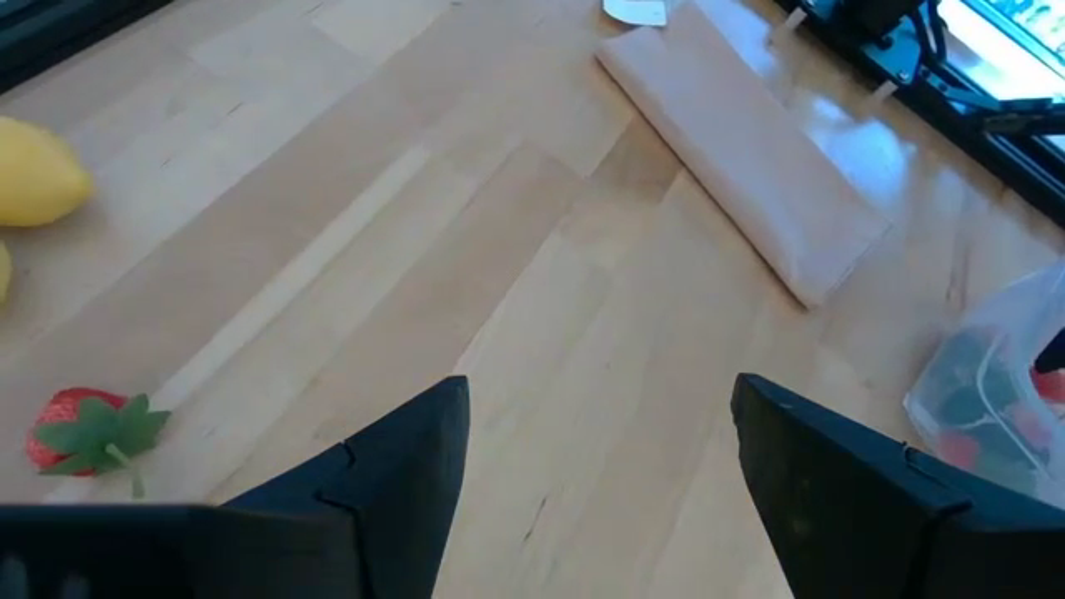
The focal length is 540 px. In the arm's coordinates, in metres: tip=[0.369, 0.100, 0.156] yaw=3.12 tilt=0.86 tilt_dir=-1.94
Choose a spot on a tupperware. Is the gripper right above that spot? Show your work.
Tupperware: at (997, 386)
Spot straight below the gripper: (434, 487)
Offset right in the picture ≈ 0.295 m
Offset up in the picture ≈ 0.057 m
Picture right, in the arm's axes = (cos(yaw), sin(yaw)) = (cos(3.12), sin(3.12)) = (-1.000, 0.022)
Picture up, in the arm's axes = (-sin(yaw), cos(yaw)) = (-0.022, -1.000)
Move = offset right * picture right + offset up * picture up = 0.295 * (-1.000, 0.022) + 0.057 * (-0.022, -1.000) = (-0.296, -0.051) m
Goal = tip + move = (0.369, 0.100) + (-0.296, -0.051) = (0.073, 0.049) m
Distance to move = sqrt((-0.296)^2 + (-0.051)^2) = 0.300 m
Lined up (within 0.02 m)? 0.300 >= 0.02, so no
